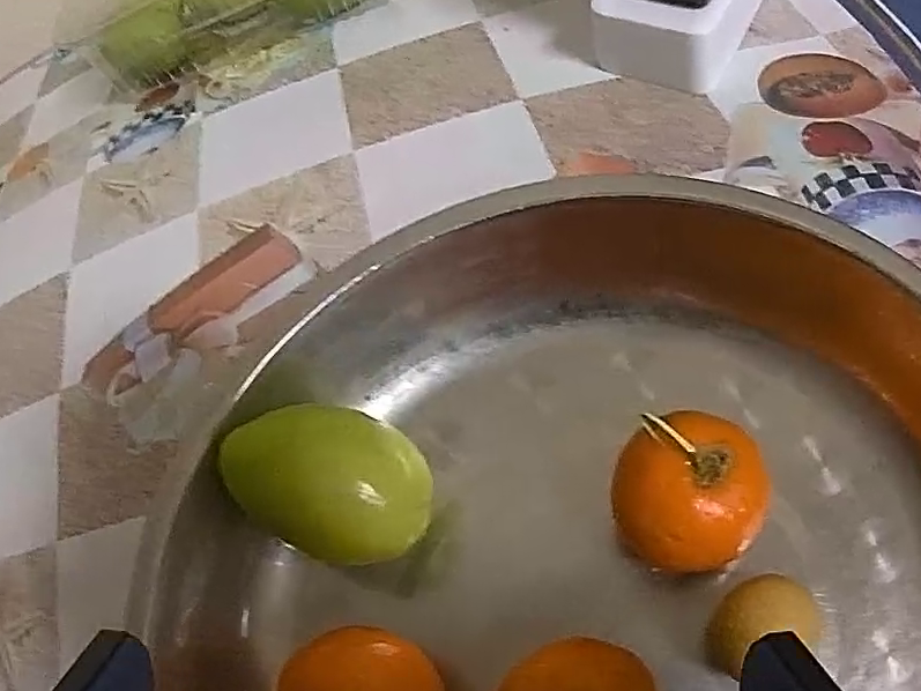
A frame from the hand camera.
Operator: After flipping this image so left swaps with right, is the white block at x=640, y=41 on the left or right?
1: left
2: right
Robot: 1
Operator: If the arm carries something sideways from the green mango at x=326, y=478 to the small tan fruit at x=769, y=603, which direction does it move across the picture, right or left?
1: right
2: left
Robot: 1
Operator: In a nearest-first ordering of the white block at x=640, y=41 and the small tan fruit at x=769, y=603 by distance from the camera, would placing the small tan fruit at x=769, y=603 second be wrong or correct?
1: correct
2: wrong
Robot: 2
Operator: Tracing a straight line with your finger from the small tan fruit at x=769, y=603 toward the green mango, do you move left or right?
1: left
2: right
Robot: 1
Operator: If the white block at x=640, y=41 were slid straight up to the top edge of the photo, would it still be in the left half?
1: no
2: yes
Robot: 1
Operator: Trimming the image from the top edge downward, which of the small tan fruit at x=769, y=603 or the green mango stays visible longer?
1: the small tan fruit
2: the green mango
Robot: 1
